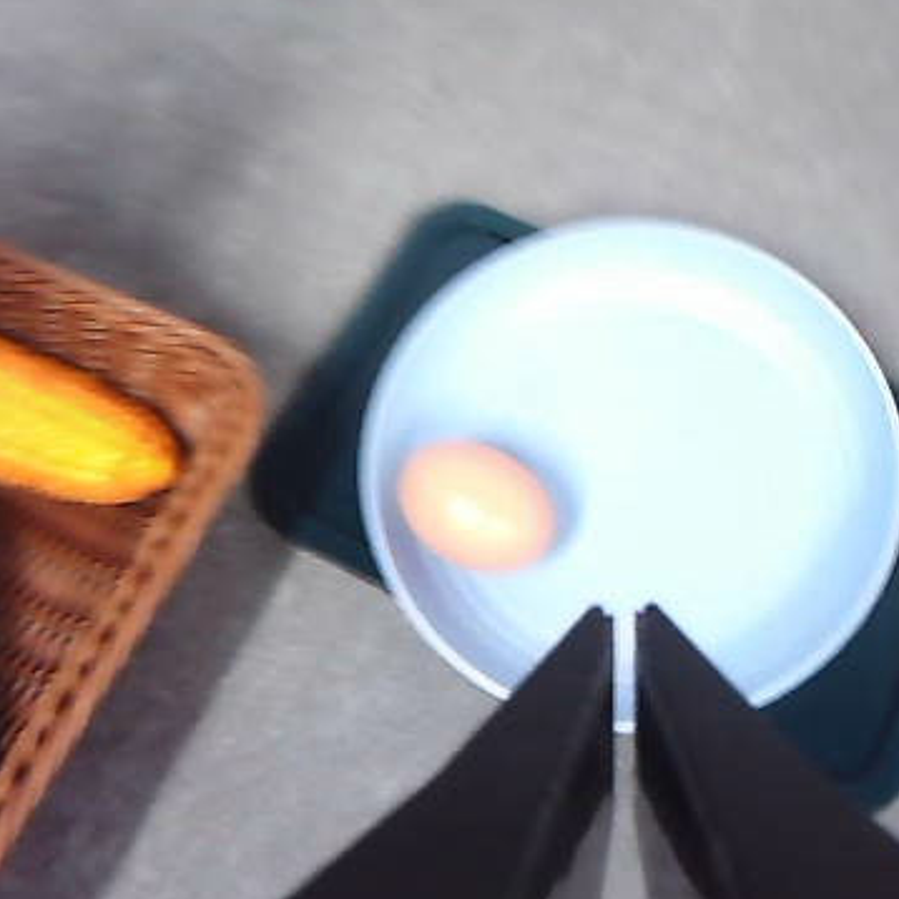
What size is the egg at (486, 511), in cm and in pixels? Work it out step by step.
True size ≈ 5.9 cm
Endpoints: (403, 470), (551, 544)
Apparent size = sqrt((551 - 403)^2 + (544 - 470)^2) = 165 px
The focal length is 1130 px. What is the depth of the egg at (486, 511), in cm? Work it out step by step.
Depth = focal length * true size / apparent size = 1130 * 5.9 / 165 = 40.4 cm
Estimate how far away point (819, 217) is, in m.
0.51
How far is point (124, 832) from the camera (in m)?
0.39
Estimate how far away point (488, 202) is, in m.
0.50
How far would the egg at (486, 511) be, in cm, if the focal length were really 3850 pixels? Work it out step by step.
Depth = focal length * true size / apparent size = 3850 * 5.9 / 165 = 137.7 cm
